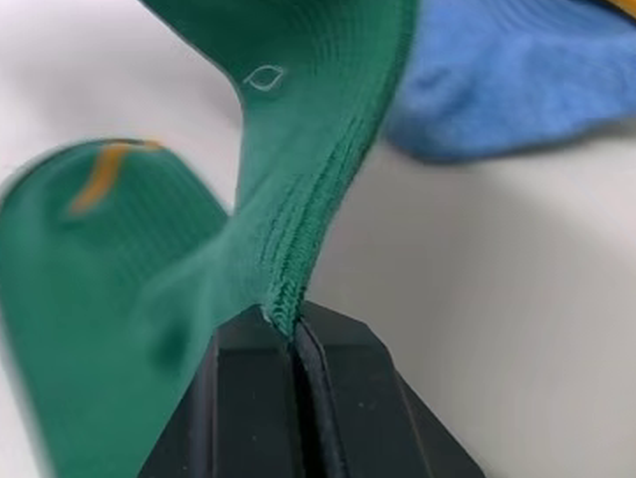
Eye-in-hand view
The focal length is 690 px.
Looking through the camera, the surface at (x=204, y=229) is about 20.3 centimetres away.
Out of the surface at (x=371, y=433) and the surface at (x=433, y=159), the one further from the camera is the surface at (x=433, y=159).
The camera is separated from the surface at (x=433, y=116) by 20.9 centimetres.
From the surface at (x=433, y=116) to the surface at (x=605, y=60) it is 4.7 centimetres.
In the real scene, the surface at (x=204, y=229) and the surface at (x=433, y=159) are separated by 7.0 centimetres, point to point.
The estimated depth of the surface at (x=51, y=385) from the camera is 18.3 centimetres.
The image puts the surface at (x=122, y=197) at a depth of 22.0 centimetres.
